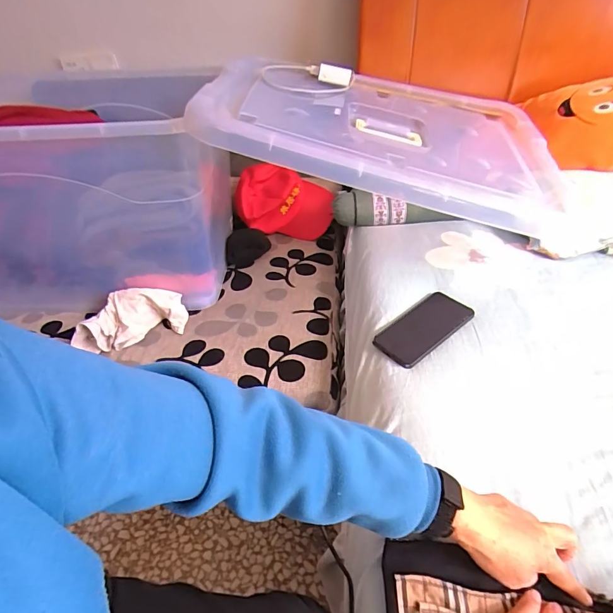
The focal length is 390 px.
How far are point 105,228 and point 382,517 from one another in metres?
0.702

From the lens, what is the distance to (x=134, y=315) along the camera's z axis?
29.36 inches

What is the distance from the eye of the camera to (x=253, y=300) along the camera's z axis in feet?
2.765

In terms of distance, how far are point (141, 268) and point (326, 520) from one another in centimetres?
63.8

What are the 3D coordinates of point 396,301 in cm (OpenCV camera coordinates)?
(15.7, -1.0, 69.7)

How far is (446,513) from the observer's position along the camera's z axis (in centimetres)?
35.8

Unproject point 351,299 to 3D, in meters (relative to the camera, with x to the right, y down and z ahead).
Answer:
(0.092, -0.014, 0.833)

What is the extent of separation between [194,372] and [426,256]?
56.6cm

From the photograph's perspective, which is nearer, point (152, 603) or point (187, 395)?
point (187, 395)

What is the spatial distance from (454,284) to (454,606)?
1.611 ft

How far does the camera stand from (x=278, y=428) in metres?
0.332

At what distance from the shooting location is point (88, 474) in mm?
238

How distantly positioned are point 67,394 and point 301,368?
0.510 metres

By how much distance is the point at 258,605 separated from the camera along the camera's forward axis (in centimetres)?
41.9

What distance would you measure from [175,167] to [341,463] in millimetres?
658

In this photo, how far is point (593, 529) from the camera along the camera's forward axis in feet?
1.416

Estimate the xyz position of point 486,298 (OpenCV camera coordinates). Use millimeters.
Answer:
(310, -14, 694)

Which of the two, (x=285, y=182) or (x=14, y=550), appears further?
(x=285, y=182)

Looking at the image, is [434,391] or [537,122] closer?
[434,391]

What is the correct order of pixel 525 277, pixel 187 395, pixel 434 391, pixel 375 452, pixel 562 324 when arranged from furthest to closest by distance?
1. pixel 525 277
2. pixel 562 324
3. pixel 434 391
4. pixel 375 452
5. pixel 187 395

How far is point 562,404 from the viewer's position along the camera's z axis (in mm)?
551

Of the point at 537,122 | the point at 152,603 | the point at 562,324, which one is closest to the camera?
the point at 152,603

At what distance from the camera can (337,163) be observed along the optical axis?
552 millimetres
